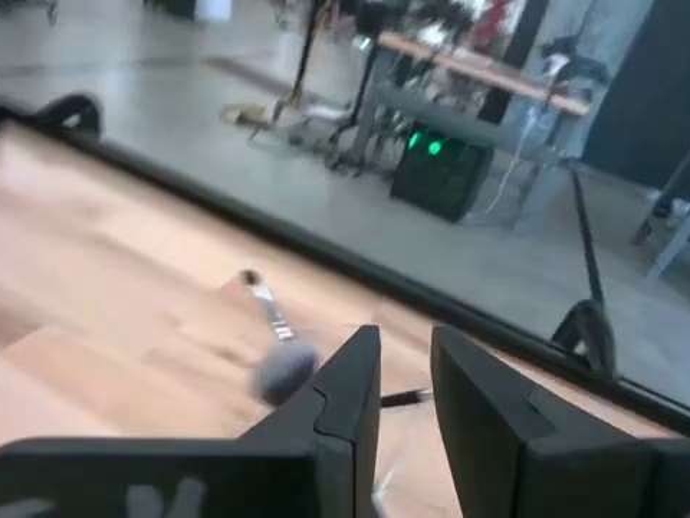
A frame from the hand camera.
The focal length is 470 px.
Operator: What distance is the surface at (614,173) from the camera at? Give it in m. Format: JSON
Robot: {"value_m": 3.712}
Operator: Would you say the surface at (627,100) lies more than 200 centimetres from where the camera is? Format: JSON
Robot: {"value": true}
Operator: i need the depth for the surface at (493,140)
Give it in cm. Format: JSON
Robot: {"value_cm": 263.2}
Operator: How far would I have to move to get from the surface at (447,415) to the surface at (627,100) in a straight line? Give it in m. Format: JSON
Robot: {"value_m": 4.180}
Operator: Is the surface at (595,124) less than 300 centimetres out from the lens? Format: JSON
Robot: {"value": false}
